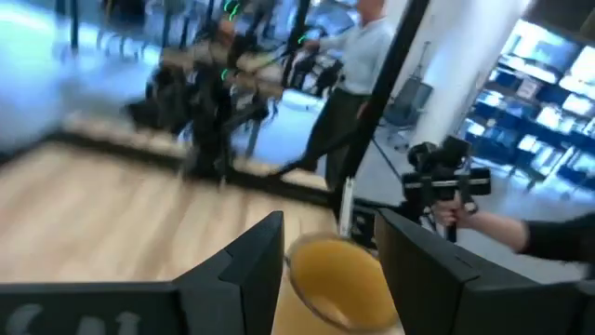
### From the tips of the fingers, how far is it to the yellow mug at <336, 301>, in centimeters?
24.2 cm

